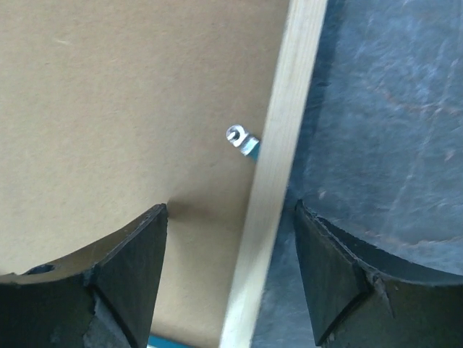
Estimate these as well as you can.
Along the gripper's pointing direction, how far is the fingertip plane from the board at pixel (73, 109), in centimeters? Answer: It's 5.0 centimeters.
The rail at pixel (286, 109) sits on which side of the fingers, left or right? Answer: The answer is right.
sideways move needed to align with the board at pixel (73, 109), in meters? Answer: It comes to 0.083 meters left.
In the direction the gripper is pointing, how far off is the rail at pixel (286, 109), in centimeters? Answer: 3.2 centimeters from the fingertips.
